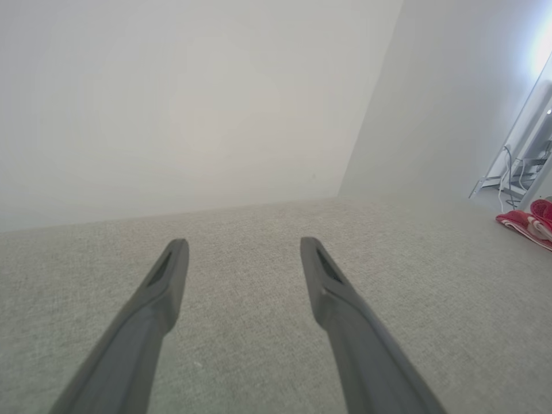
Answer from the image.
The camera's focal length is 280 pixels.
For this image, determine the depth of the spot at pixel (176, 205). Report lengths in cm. Estimated at 48.5 cm.
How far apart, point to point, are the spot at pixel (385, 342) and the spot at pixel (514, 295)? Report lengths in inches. About 9.9 in.
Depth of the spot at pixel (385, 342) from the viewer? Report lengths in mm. The camera is 64 mm from the spot at pixel (385, 342).
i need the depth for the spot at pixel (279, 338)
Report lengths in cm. I'd say 16.6 cm.
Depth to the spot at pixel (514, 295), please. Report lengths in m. That's 0.244 m.
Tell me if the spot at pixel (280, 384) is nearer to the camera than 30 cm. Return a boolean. true
